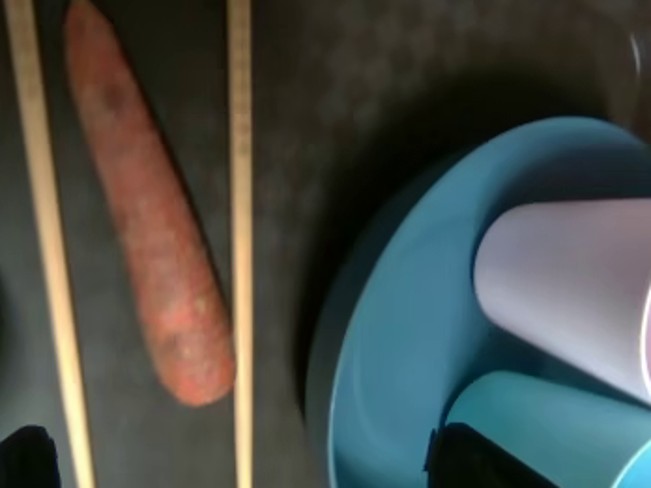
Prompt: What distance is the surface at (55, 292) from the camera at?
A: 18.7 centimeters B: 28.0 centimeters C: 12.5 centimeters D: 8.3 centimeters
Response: A

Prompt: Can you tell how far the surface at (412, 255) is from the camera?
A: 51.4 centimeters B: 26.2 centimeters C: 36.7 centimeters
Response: B

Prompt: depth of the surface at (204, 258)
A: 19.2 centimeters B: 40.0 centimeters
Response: A

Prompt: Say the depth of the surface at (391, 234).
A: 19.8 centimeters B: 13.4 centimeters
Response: A

